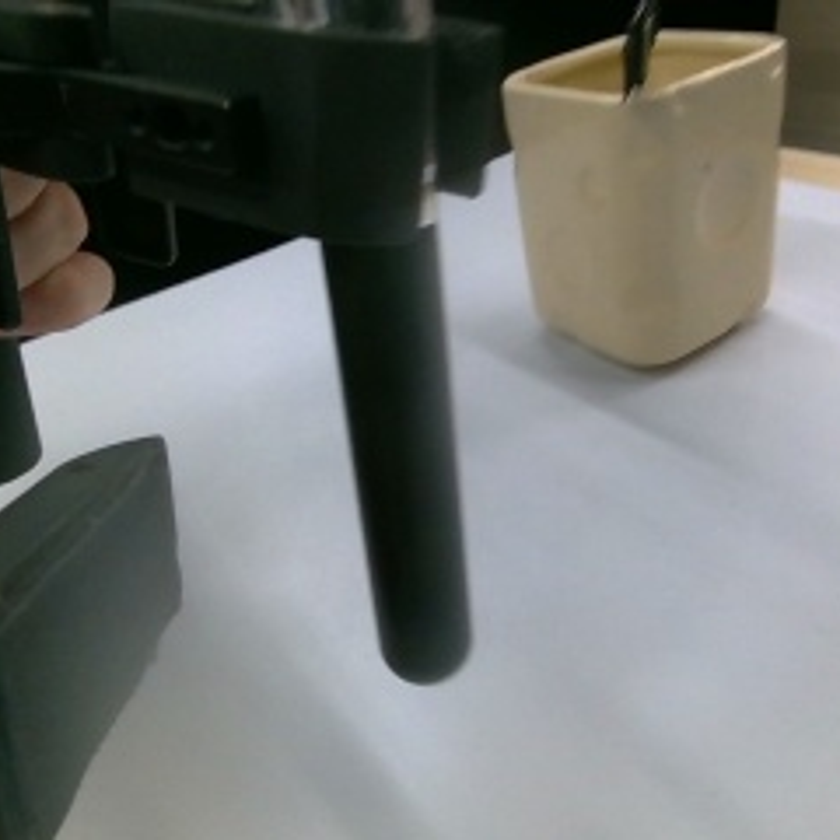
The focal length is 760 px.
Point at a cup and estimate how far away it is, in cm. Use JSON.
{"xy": [645, 169], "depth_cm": 25.2}
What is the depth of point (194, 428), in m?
0.336
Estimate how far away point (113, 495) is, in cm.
7.7
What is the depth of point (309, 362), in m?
0.366
